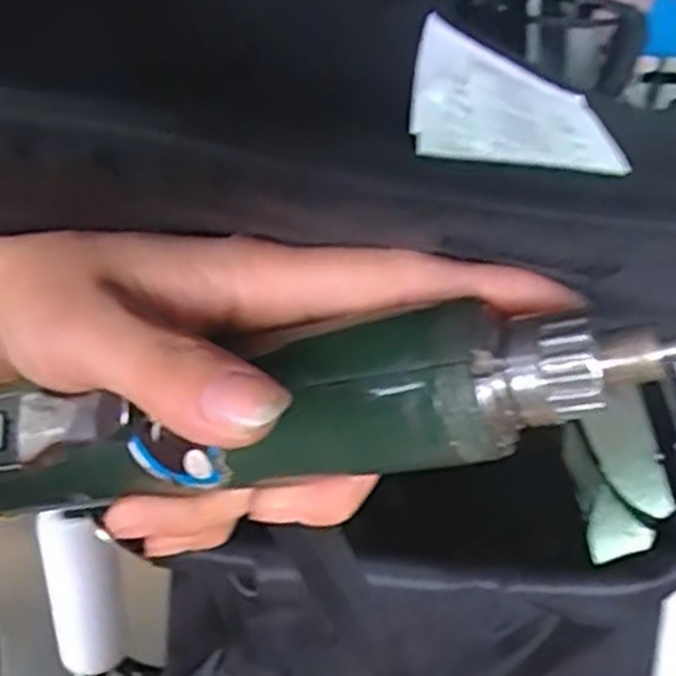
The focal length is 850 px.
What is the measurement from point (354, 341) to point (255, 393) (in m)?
0.04

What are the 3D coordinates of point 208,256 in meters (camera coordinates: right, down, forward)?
(-0.034, -0.022, 0.225)

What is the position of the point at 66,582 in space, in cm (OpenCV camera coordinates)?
(-16.4, 14.7, 52.9)

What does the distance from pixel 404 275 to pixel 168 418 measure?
0.07 m

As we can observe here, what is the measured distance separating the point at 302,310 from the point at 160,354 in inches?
1.74

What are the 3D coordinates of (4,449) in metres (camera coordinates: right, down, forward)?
(-0.089, 0.030, 0.233)

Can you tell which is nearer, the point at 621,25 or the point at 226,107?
the point at 226,107

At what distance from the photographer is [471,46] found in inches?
10.92

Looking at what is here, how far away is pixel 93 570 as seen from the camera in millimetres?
529

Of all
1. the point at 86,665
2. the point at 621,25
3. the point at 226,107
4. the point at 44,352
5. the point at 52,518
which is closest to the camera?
the point at 44,352

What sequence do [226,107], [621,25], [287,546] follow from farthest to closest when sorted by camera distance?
[621,25] > [287,546] > [226,107]

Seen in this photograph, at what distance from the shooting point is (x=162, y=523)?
0.24m

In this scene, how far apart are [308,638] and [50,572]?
0.527ft

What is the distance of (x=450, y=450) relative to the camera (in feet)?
0.65

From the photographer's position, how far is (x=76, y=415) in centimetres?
22.4

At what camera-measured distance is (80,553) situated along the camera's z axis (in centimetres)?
52.0

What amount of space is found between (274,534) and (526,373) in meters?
0.24

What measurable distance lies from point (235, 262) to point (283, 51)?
94 mm

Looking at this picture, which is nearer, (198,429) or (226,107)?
(198,429)

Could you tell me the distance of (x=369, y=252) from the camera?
22.4 cm

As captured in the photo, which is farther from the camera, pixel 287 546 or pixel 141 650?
pixel 141 650

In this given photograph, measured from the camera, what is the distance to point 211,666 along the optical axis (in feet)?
1.76

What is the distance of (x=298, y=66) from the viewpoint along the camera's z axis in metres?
0.29
